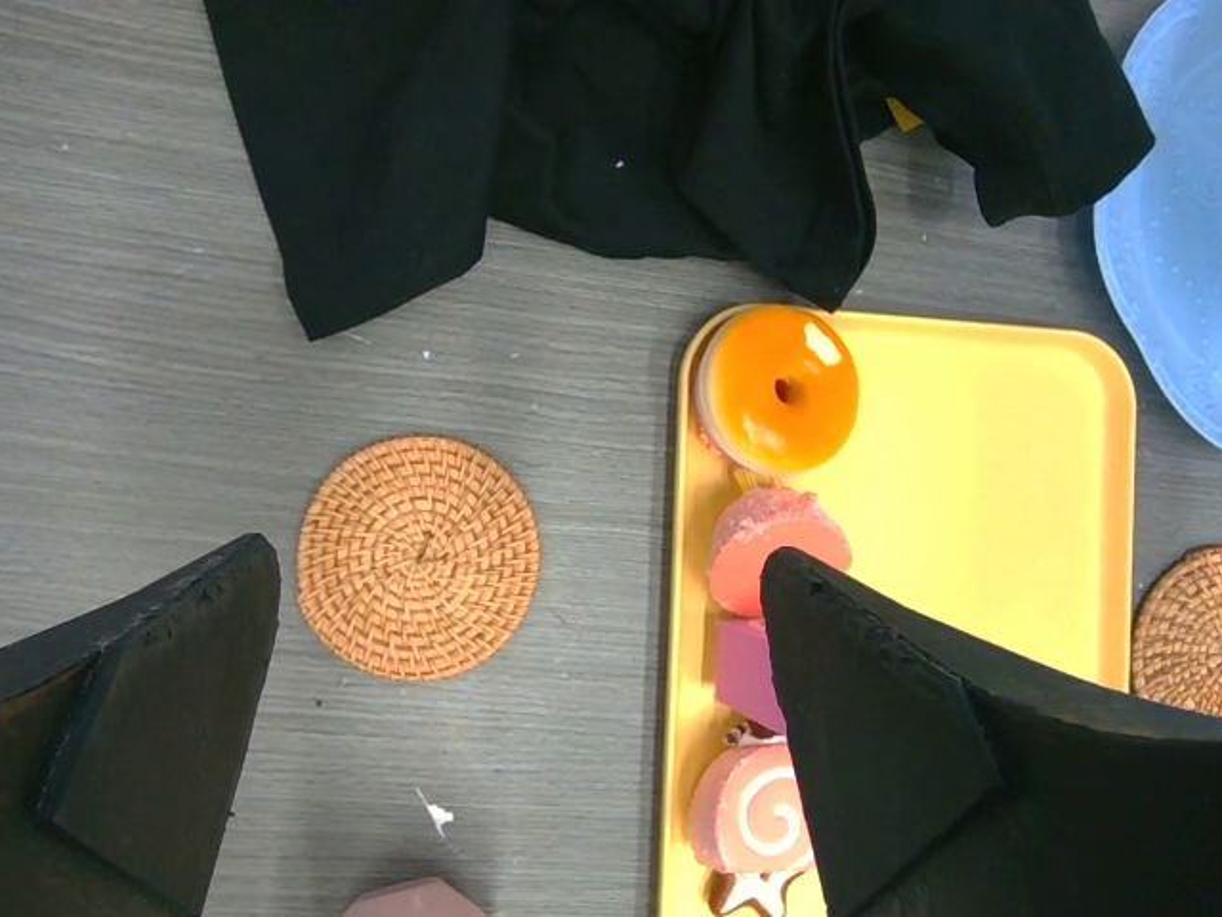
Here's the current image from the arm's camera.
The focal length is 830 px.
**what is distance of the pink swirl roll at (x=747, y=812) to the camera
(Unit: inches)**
Roughly 12 in.

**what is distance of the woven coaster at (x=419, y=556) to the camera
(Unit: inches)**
Roughly 13 in.

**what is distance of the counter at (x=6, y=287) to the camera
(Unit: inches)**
Roughly 12 in.

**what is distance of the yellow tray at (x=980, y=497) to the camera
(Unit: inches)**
Roughly 15 in.

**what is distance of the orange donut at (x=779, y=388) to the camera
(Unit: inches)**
Roughly 13 in.

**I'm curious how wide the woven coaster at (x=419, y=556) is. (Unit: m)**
Somewhere near 0.10 m.

